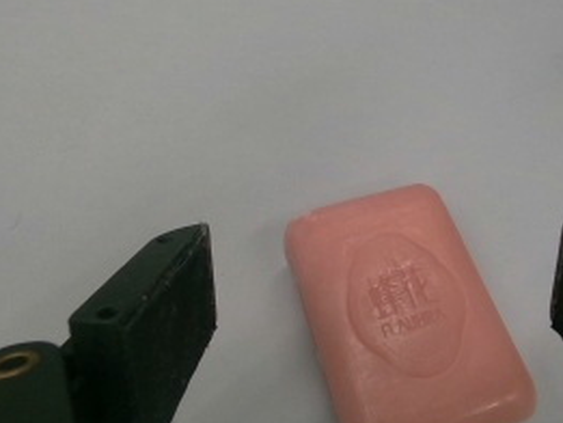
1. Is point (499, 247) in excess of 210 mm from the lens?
no
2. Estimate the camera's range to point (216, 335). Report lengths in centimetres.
15.6 cm
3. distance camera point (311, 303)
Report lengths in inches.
5.3 in
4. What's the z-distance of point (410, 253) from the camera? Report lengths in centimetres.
13.4 cm
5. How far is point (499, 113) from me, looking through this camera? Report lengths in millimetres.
195 mm
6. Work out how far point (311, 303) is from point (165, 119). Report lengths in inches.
4.4 in
